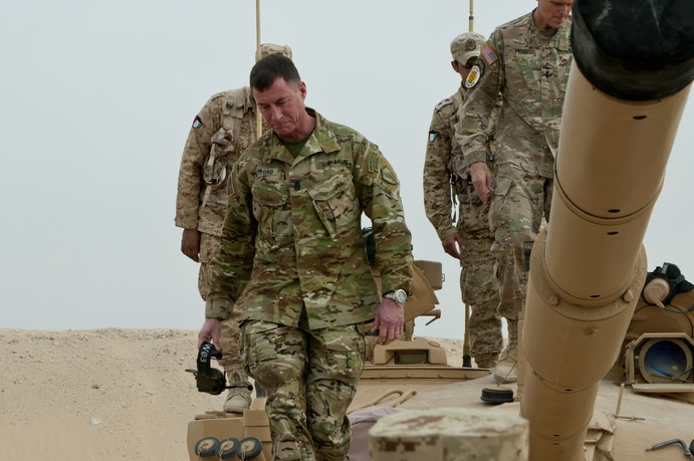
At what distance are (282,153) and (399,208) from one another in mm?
561

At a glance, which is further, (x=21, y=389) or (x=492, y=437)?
(x=21, y=389)

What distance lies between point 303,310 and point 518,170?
78.2 inches

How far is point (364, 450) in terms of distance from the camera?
590 cm

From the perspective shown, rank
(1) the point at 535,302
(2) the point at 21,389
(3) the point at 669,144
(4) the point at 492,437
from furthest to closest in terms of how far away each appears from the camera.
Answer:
(2) the point at 21,389 → (1) the point at 535,302 → (3) the point at 669,144 → (4) the point at 492,437

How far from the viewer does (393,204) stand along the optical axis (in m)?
5.89

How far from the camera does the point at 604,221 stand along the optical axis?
11.5 feet

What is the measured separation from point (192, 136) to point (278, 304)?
3.13m

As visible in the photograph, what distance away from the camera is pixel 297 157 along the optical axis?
5.86 meters

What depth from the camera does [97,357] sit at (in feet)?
97.8

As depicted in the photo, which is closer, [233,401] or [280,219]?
[280,219]

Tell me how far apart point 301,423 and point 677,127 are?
8.89 feet

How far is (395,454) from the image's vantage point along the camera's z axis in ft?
7.50

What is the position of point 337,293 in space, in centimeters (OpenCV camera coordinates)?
(-4, 27, 580)

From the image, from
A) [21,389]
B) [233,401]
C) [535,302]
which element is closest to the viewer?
[535,302]

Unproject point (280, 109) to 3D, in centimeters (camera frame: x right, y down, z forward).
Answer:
(-28, -51, 578)

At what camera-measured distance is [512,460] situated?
227 centimetres

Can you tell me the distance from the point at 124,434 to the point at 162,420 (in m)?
0.89

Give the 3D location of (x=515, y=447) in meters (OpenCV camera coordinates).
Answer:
(0.29, 0.37, 2.28)

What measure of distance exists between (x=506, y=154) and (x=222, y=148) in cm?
207

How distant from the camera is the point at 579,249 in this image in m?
3.70

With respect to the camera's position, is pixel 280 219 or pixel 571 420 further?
pixel 280 219

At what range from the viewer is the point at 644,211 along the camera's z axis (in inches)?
139
